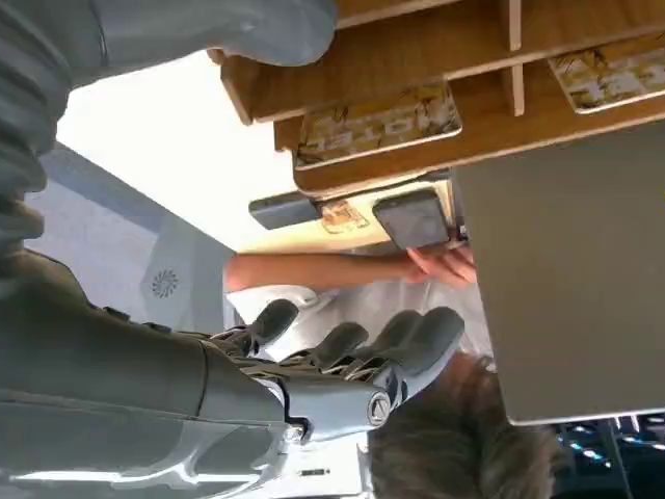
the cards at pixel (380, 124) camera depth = 147 mm
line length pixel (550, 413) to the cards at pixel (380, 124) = 203 mm
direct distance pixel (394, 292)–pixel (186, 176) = 352 mm
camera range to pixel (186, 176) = 422 mm
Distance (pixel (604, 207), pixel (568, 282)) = 61 mm
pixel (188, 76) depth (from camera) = 317 mm
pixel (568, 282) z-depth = 279 mm
